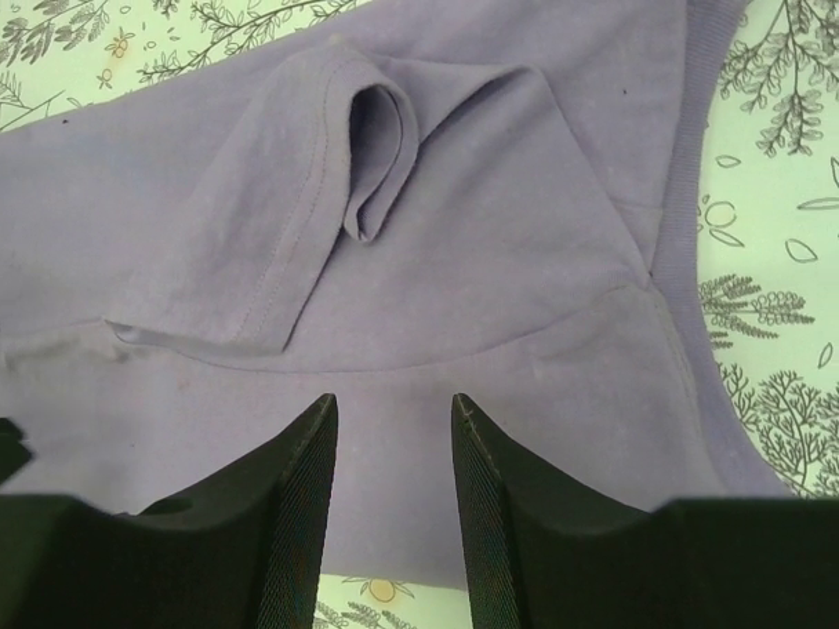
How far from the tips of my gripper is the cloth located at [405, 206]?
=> 7.9 cm
